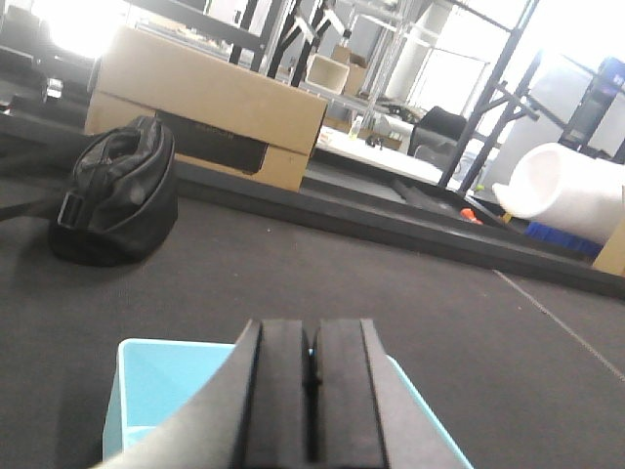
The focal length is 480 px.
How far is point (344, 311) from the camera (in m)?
0.86
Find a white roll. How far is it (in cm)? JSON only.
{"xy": [562, 190], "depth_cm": 154.8}
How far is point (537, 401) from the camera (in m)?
0.83
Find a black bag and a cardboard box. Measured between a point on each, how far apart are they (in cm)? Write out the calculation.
Black bag: at (118, 212), depth ≈ 71.1 cm
Cardboard box: at (150, 75), depth ≈ 100.3 cm
Difference across the image ≈ 28.7 cm
Depth difference = 100.3 - 71.1 = 29.2 cm
Distance = √(difference across the image² + depth difference²) = √(28.7² + 29.2²) = 40.9 cm
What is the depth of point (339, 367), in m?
0.10
